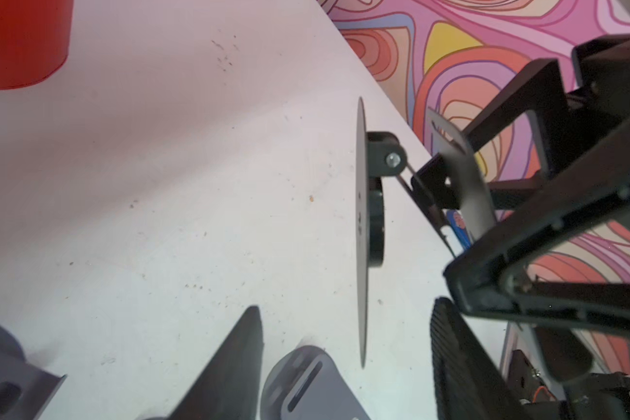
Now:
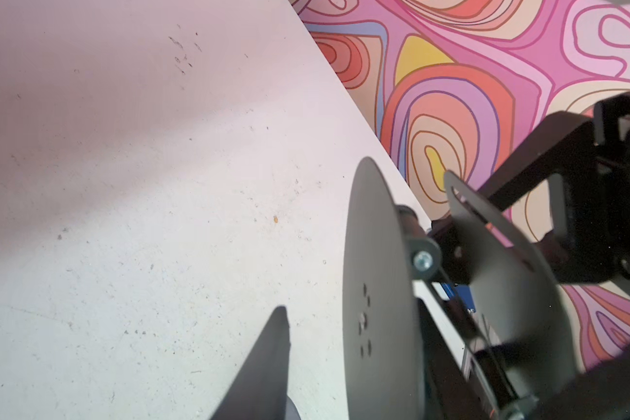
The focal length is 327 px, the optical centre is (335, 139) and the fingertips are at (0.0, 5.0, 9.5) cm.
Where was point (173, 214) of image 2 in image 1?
[222, 191]
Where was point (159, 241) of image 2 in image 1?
[211, 213]
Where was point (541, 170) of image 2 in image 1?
[515, 106]
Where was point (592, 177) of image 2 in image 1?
[563, 111]
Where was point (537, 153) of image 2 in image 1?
[511, 92]
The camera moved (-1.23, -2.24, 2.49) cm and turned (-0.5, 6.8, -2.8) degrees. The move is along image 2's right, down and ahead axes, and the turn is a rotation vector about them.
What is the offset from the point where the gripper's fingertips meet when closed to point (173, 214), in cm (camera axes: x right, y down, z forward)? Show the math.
Same point in image 1: (222, 191)
Lens distortion: small
With the camera's turn undone = (222, 191) rotated by (0.5, -6.8, 2.8) degrees = (174, 184)
Shift in y = 184 - 214 = -30 px
Pixels from centre = 184 - 139 = 45 px
Depth = (focal length * move down - pixels from centre * move ahead) / shift = (327 * (-2.24) - 45 * 2.49) / (-30) = (-732.48 - 112.05) / (-30) = -844.53 / (-30) = 28.2 cm
Right of the camera ≈ -13.9 cm
Down from the camera ≈ 6.0 cm
From the fingertips = (right, down, depth) - fingertips = (-13.9, 6.0, 28.2) - (0.0, 5.0, 9.5) = (-13.9, 1.0, 18.7) cm
Would closing now pinch that exact spot? no
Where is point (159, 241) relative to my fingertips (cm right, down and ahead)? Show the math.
Same point in image 1: (211, 213)
Lens distortion: small
With the camera's turn undone = (211, 213) rotated by (0.5, -6.8, 2.8) degrees = (161, 207)
Shift in y = 207 - 241 = -34 px
Pixels from centre = 207 - 139 = 68 px
Depth = (focal length * move down - pixels from centre * move ahead) / shift = (327 * (-2.24) - 68 * 2.49) / (-34) = (-732.48 - 169.32) / (-34) = -901.8 / (-34) = 26.5 cm
Right of the camera ≈ -14.3 cm
Down from the camera ≈ 7.7 cm
From the fingertips = (right, down, depth) - fingertips = (-14.3, 7.7, 26.5) - (0.0, 5.0, 9.5) = (-14.3, 2.7, 17.0) cm
Would closing now pinch that exact spot? no
